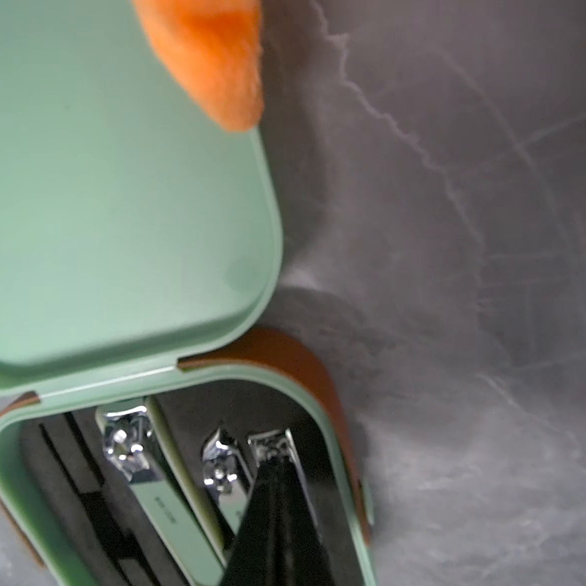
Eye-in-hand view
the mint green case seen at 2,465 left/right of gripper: left
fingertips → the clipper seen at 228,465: 1.0 cm
